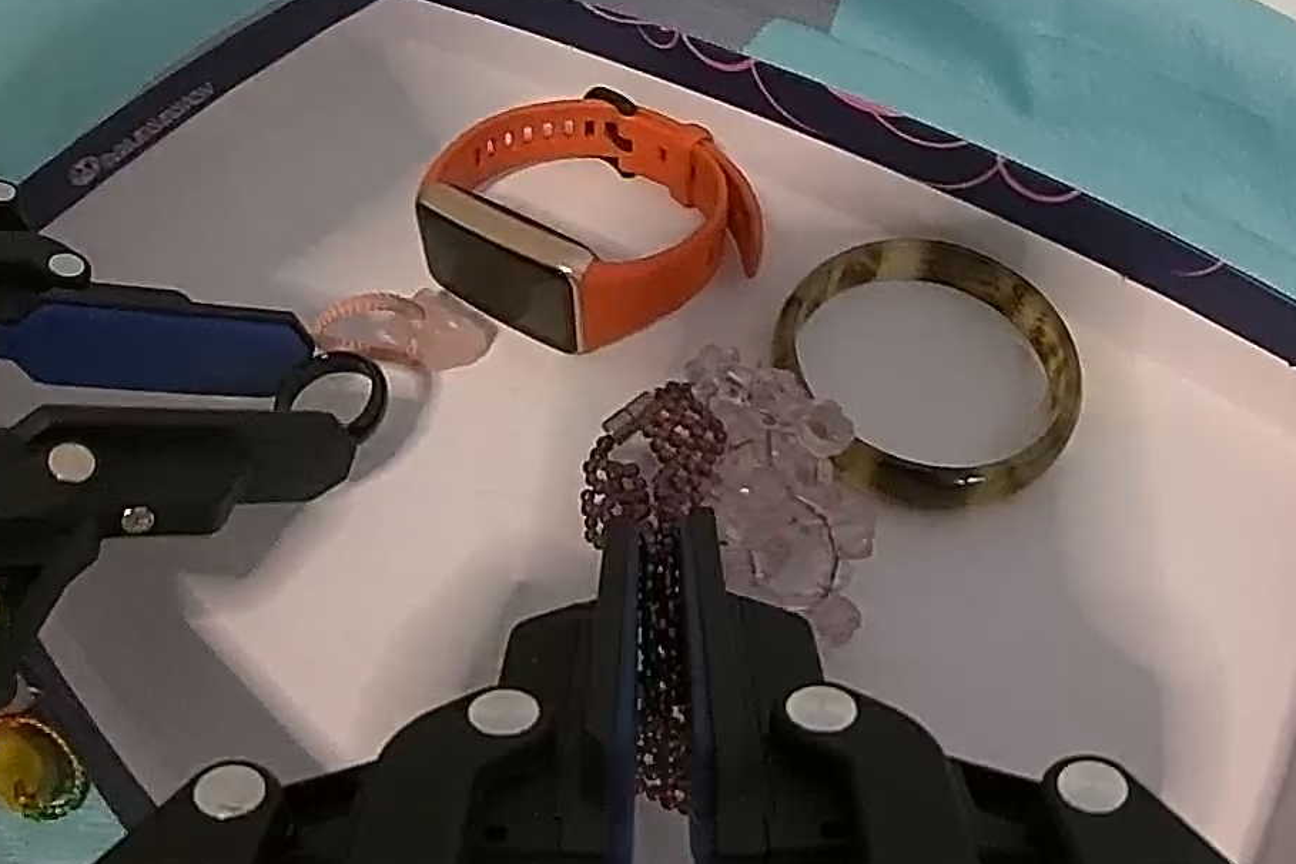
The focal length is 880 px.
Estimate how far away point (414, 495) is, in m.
0.153
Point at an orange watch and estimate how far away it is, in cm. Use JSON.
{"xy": [531, 277], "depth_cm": 16.0}
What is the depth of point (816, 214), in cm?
19.0
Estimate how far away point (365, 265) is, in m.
0.192
